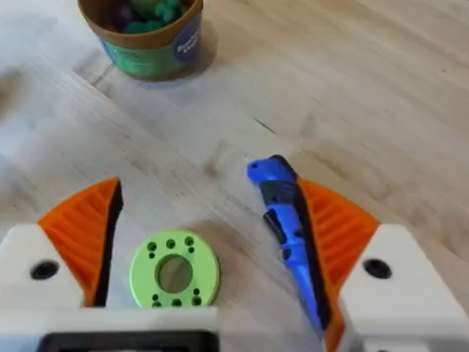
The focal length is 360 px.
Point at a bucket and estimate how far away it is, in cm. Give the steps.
Location: (152, 55)
Endpoints: (101, 40), (199, 40)
Span in pixels = 199 - 101 = 98 px
Real span ≈ 11.5 cm
Depth = focal length · real span / span in pixels = 360 · 11.5 / 98 = 42.2 cm
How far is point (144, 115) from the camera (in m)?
0.44
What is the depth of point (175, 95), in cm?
45.2
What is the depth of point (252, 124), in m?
0.43
